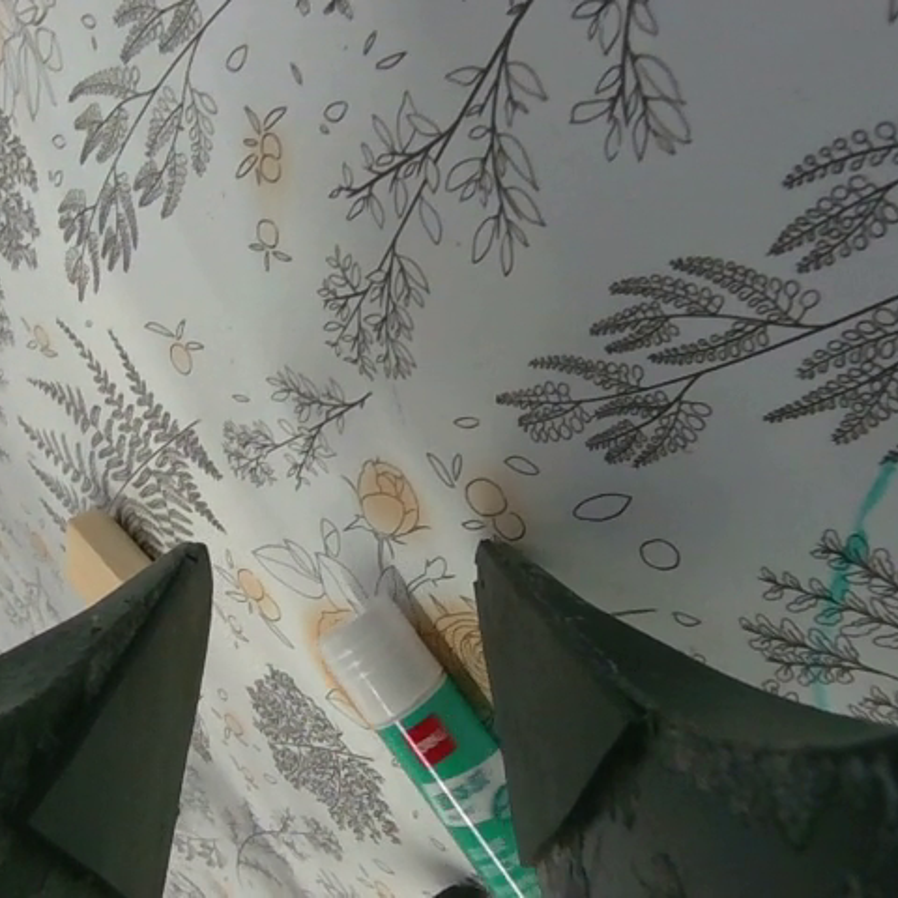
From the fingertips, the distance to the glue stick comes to 4 cm.
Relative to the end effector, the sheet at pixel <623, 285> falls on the right.
